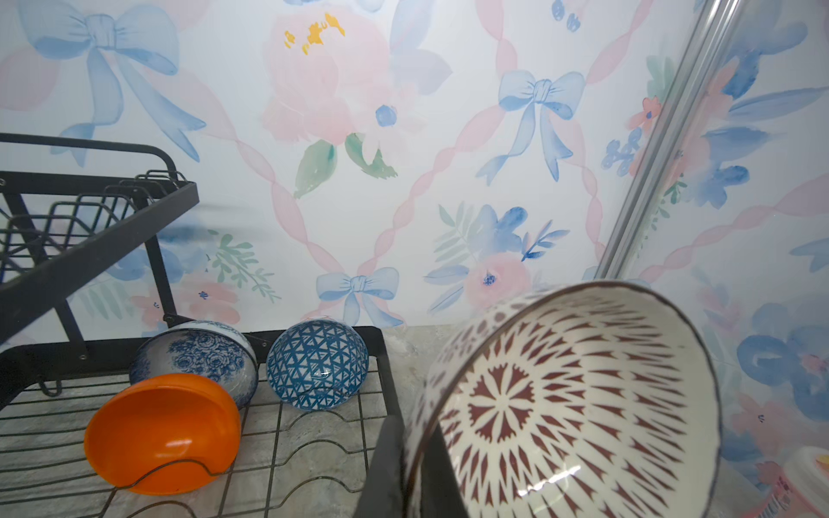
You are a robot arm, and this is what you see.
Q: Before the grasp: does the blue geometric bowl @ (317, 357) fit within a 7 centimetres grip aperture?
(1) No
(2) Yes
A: 1
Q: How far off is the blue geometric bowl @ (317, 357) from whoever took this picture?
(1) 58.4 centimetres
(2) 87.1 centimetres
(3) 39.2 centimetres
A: 3
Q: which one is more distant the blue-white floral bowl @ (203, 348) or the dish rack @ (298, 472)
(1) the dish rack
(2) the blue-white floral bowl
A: 2
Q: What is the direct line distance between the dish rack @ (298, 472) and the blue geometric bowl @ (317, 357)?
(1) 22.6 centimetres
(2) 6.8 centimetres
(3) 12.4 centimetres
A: 3
